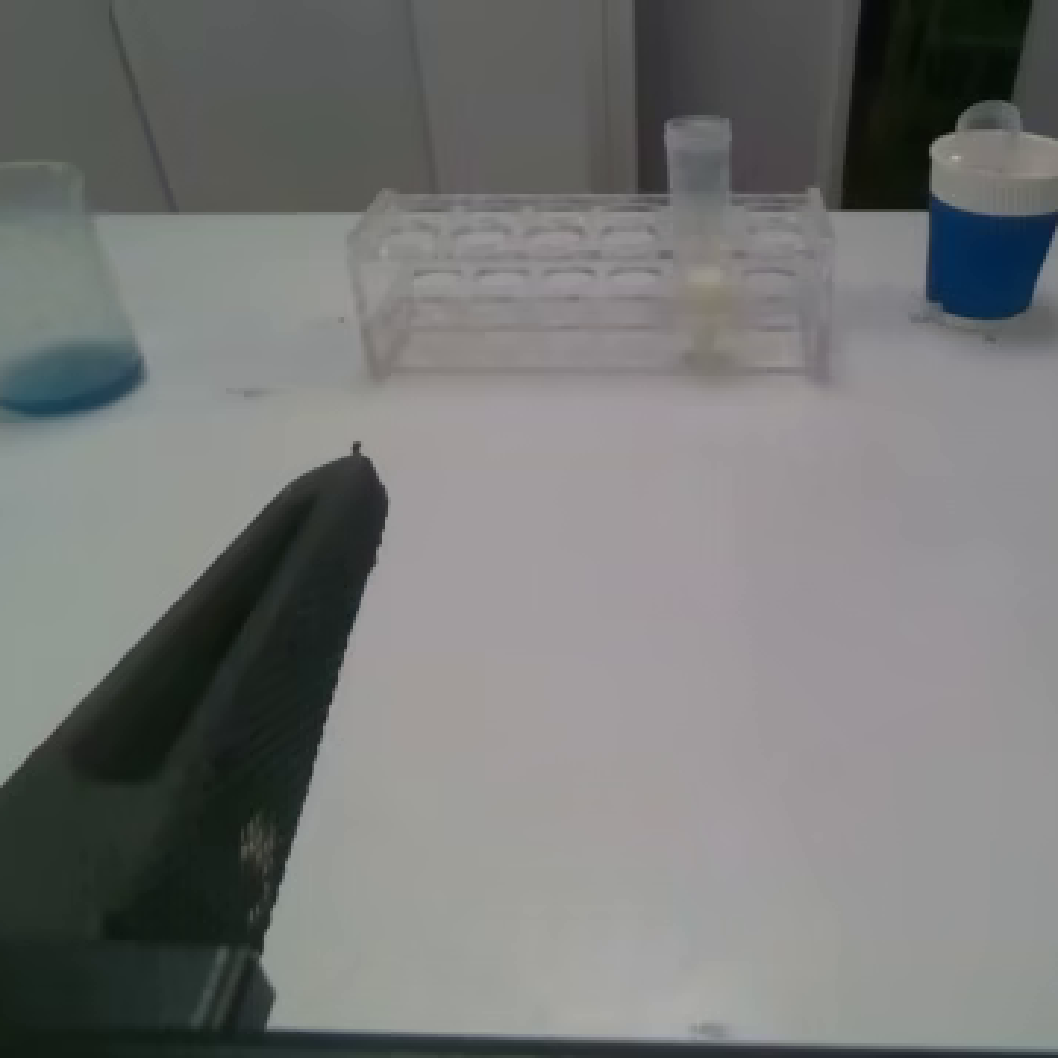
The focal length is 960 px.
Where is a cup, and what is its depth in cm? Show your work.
Pixel: (1003, 171)
Opposite edges: (928, 194), (1050, 238)
Span in pixels = sqrt((1050 - 928)**2 + (238 - 194)**2) = 130 px
True span ~ 6.8 cm
Distance from the camera = focal length * true span / span in pixels = 960 * 6.8 / 130 = 50.2 cm
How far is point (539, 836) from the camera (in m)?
0.288
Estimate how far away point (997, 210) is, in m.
0.489
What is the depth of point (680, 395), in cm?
48.3
